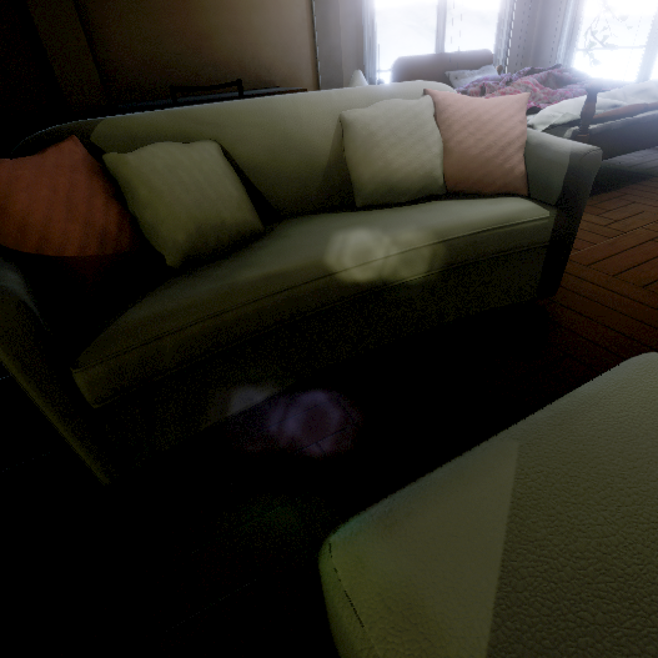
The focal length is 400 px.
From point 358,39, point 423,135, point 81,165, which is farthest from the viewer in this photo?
point 358,39

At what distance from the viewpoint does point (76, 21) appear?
9.65 ft

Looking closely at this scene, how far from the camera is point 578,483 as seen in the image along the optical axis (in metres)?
0.66

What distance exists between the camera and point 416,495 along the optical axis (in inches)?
26.7

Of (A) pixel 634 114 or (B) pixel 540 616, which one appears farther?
(A) pixel 634 114

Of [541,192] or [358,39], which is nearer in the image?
[541,192]

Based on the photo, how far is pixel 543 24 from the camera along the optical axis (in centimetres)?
459

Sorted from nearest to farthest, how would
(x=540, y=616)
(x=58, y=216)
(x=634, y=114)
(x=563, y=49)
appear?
(x=540, y=616) → (x=58, y=216) → (x=634, y=114) → (x=563, y=49)

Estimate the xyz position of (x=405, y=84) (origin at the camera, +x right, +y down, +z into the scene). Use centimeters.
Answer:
(33, -104, 168)

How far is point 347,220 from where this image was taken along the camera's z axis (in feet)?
4.96

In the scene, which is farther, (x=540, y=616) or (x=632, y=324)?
(x=632, y=324)

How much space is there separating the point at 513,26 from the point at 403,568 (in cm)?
591

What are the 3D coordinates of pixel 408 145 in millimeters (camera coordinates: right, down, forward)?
(313, -714, 1540)

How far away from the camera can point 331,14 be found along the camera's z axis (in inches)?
144

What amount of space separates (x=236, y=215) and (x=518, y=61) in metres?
5.24

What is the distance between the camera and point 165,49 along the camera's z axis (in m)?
3.26

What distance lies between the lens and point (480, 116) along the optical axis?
1.57 metres

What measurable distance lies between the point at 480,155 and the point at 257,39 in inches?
116

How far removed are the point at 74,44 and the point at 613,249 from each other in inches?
154

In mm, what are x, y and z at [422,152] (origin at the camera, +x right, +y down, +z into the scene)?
(370, -691, 1553)

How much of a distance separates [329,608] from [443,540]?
233mm

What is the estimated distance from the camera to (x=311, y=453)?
1.23 m

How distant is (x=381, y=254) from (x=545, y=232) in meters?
0.68
